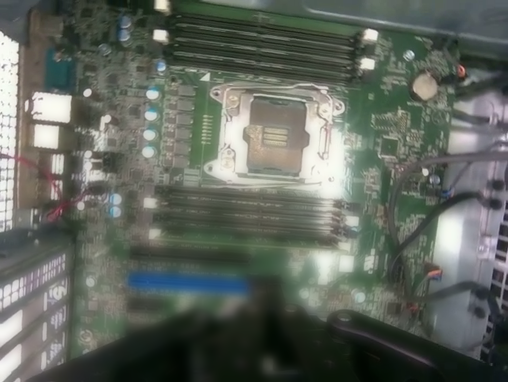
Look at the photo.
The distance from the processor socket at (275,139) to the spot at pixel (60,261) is 17 centimeters.
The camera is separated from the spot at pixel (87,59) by 22 centimeters.
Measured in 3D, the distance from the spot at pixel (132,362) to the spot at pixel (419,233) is 23 centimeters.
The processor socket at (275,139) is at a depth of 24 centimeters.
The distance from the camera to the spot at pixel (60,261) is 21 centimeters.
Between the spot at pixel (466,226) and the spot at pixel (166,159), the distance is 26 centimeters.
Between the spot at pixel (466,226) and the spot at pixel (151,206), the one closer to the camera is the spot at pixel (151,206).
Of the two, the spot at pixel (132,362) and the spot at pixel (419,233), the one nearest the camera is the spot at pixel (132,362).
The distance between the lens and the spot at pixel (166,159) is 23 centimeters.
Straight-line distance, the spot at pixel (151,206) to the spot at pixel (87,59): 12 centimeters.
